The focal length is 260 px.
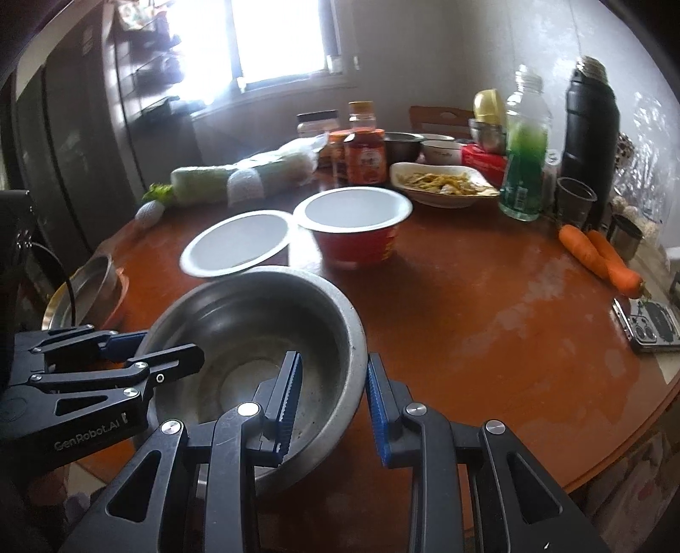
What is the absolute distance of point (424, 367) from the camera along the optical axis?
16.2cm

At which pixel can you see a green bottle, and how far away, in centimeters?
(523, 166), 25.6 centimeters

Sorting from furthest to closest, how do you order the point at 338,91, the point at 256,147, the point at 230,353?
1. the point at 256,147
2. the point at 338,91
3. the point at 230,353

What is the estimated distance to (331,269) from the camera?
0.25 m

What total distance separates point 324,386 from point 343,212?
198 millimetres

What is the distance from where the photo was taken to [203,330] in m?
0.17

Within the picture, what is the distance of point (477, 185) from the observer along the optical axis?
1.150 feet

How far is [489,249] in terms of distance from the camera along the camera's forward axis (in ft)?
0.83

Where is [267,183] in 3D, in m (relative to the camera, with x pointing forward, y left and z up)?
(0.407, 0.115, 0.181)

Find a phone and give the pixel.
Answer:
[650, 326]

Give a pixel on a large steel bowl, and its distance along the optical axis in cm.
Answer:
[255, 332], 17.3 cm

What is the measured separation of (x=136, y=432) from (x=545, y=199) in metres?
0.54

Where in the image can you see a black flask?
(589, 128)

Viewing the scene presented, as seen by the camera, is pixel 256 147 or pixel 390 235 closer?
pixel 390 235

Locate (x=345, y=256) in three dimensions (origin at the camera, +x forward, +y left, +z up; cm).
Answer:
(22.9, -0.9, 3.0)

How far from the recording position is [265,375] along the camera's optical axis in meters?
0.16

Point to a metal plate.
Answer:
[85, 285]

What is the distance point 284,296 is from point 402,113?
1.42m

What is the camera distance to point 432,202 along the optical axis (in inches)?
13.00

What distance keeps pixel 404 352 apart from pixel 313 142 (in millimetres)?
379

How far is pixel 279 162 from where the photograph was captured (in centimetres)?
39.0

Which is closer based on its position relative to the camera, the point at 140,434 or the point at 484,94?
the point at 140,434
